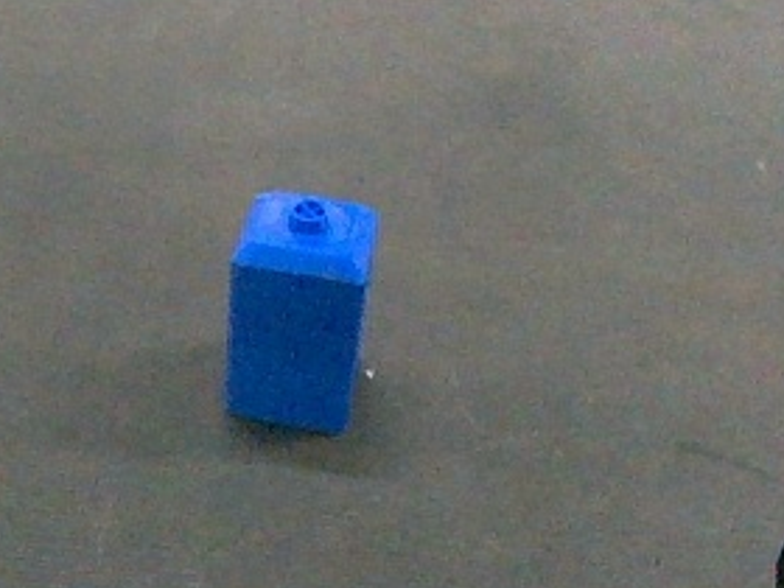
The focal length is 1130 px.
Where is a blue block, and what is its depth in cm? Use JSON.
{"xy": [301, 312], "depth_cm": 38.2}
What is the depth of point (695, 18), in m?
0.798
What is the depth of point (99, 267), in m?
0.492
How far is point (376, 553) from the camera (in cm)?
36.0
